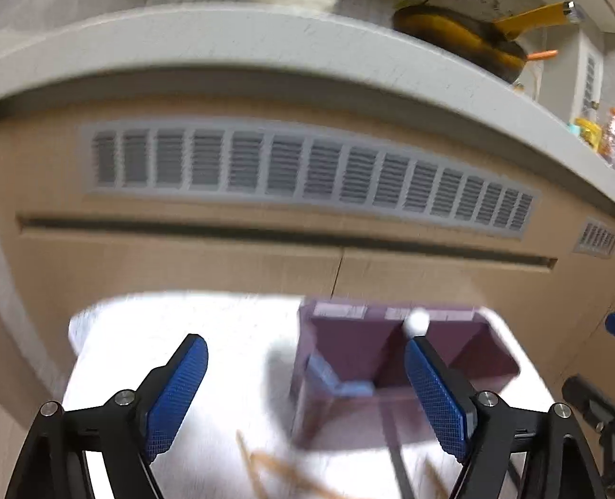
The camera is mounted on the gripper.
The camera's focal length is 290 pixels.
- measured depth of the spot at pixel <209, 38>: 18 cm
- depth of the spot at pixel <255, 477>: 17 cm
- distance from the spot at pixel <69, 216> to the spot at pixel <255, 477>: 33 cm
